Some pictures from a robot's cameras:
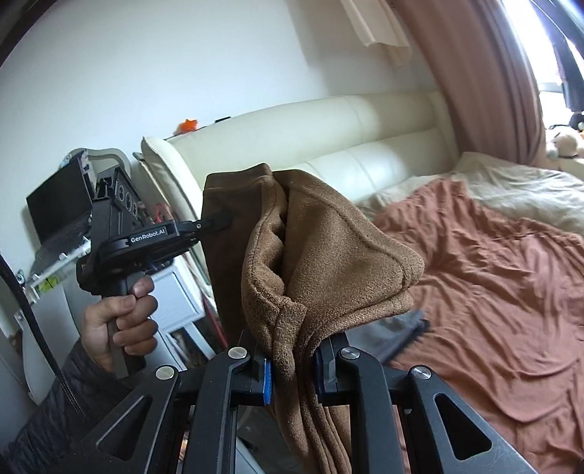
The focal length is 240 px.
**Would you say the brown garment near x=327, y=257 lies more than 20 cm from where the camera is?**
no

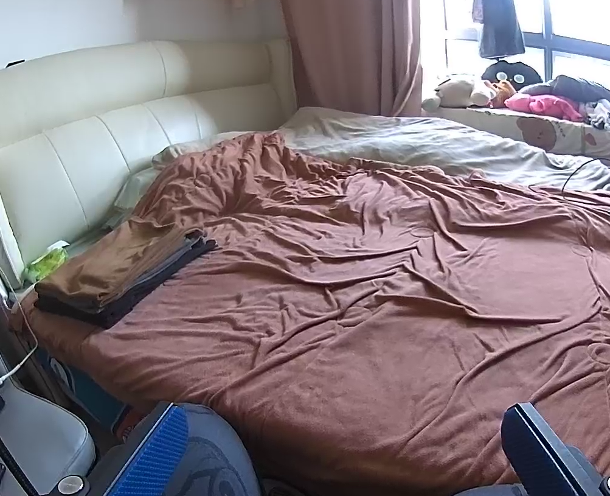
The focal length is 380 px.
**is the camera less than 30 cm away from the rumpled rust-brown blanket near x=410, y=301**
no

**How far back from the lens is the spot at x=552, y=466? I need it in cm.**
6.8 cm

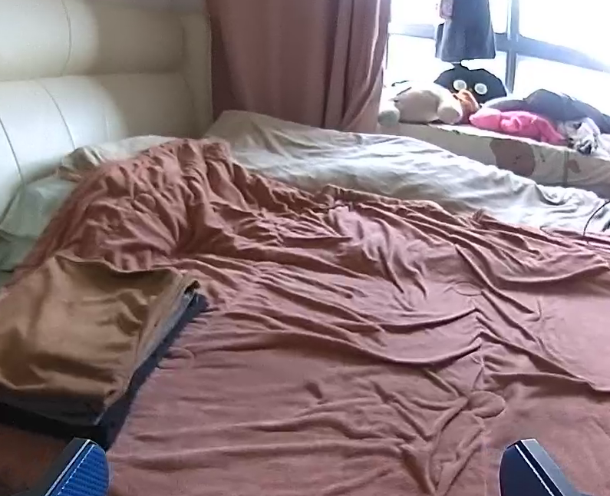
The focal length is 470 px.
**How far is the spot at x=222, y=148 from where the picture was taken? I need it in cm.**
124.5 cm

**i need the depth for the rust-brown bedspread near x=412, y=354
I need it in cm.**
60.6 cm

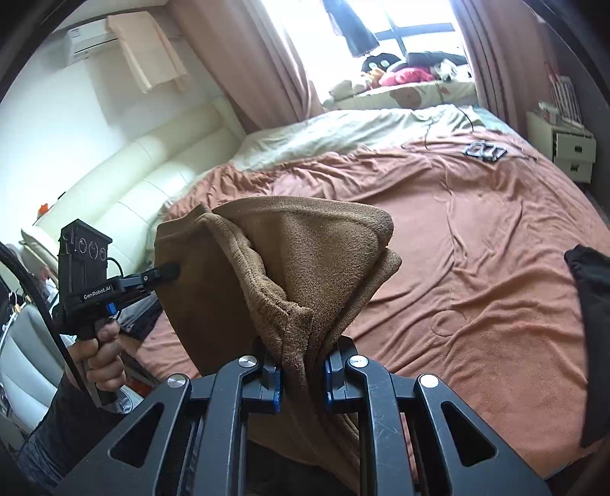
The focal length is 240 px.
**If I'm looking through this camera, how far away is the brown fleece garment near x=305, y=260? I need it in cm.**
11.4 cm

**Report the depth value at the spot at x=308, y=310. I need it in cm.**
9.6 cm

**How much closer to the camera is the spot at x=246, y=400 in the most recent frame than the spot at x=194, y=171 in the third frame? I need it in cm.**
102.5 cm

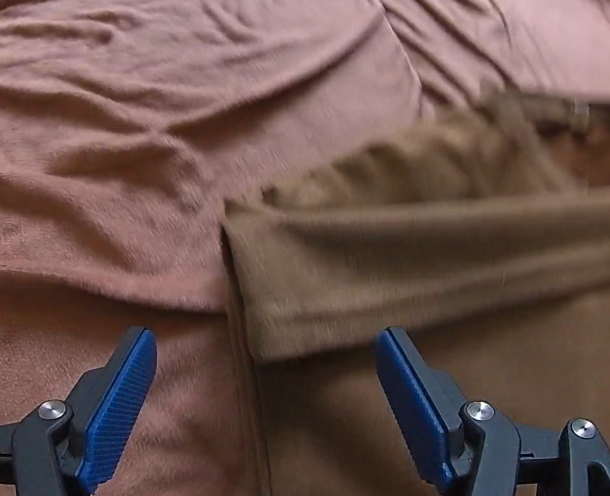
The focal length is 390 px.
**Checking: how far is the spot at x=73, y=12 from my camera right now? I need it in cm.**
24.4 cm

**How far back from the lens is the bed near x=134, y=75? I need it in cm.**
21.4 cm

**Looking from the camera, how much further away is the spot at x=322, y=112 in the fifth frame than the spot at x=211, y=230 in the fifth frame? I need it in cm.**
3.8 cm

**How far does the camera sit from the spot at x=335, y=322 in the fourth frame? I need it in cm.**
9.8 cm

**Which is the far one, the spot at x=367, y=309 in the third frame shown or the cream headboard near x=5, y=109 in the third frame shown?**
the cream headboard near x=5, y=109 in the third frame shown

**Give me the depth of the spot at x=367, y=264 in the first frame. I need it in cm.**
9.8 cm

